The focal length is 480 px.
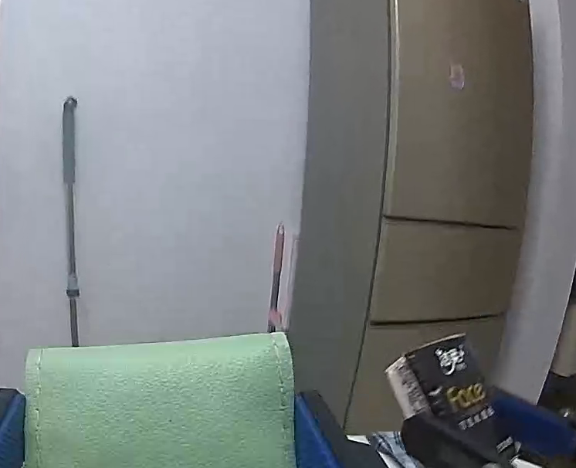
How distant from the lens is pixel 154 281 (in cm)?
138.4

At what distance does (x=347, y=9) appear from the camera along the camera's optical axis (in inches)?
47.42

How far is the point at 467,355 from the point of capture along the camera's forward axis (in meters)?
0.205

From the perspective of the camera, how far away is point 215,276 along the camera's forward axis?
1459mm

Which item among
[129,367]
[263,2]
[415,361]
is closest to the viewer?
[129,367]

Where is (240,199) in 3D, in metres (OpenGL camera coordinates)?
(-0.144, 0.105, -1.453)

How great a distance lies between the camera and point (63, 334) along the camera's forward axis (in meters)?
1.291

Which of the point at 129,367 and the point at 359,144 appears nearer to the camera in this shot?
the point at 129,367

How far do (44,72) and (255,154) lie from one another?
0.673m

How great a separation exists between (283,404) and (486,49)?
1.254 m

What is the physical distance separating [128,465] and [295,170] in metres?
1.434

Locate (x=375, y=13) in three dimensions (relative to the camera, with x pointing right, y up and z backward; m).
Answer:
(0.244, 0.538, -1.079)

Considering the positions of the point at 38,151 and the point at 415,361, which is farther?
the point at 38,151

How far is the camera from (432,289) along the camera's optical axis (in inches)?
46.13

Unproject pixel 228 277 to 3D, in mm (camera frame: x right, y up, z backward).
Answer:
(-187, -137, -1477)

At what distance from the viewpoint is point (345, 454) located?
0.088 m

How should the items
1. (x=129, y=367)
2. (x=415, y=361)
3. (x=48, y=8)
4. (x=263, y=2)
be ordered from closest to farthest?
(x=129, y=367)
(x=415, y=361)
(x=48, y=8)
(x=263, y=2)

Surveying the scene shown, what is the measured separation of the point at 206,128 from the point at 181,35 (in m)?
0.294

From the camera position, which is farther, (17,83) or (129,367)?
(17,83)

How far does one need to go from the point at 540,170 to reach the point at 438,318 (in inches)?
27.72

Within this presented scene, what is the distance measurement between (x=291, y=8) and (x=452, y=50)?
58.0cm

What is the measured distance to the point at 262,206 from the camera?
148.4 centimetres

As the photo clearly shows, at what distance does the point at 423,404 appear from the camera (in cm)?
18.0
